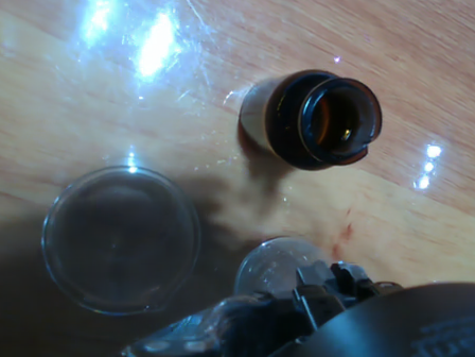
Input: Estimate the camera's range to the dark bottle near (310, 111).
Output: about 0.226 m
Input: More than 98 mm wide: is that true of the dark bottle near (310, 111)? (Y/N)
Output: N
